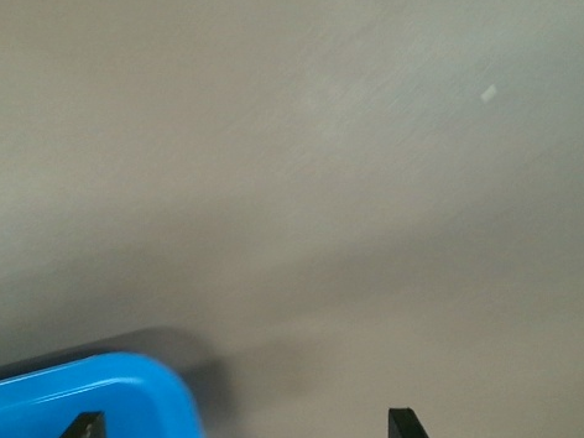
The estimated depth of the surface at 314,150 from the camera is 254 mm.
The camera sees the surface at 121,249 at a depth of 248 mm.
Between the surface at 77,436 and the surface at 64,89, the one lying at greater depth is the surface at 64,89.
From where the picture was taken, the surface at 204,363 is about 258 mm away.
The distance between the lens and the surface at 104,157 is 243 mm.
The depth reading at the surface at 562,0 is 260 mm.
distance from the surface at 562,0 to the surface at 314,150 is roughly 152 mm
